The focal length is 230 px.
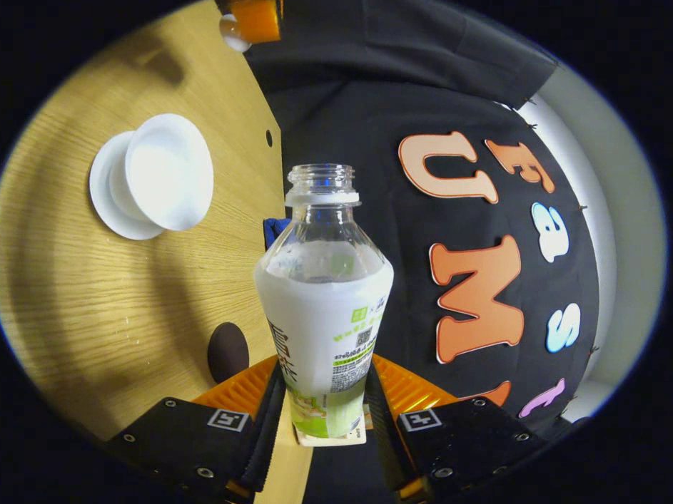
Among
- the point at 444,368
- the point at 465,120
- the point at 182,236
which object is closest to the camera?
the point at 182,236

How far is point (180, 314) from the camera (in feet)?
0.45

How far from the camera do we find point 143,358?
0.09 meters

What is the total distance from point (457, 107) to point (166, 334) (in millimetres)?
944

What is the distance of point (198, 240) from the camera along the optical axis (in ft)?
0.57

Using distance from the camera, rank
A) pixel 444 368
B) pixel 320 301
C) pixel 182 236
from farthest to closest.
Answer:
1. pixel 444 368
2. pixel 182 236
3. pixel 320 301

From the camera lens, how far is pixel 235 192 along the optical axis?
0.848ft

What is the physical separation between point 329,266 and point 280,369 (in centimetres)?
8.8

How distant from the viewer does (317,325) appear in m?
0.07

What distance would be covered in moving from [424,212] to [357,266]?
1.396 ft

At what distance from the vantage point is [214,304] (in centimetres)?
18.6

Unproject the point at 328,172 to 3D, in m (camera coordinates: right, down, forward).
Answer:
(-0.002, -0.031, 0.075)

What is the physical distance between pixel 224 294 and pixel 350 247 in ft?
0.59

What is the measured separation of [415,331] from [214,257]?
1.257ft

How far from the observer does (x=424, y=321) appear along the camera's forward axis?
0.41 meters

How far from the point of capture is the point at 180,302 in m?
0.14

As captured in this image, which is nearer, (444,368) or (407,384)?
(407,384)

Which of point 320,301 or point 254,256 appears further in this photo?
point 254,256

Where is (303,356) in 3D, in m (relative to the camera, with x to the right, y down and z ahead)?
(-0.013, 0.048, 0.083)

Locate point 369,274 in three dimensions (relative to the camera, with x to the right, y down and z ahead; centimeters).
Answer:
(1.1, 0.8, 7.6)

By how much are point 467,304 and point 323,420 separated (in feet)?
1.34

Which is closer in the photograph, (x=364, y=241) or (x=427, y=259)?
(x=364, y=241)

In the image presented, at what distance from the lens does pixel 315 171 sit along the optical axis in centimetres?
7.5
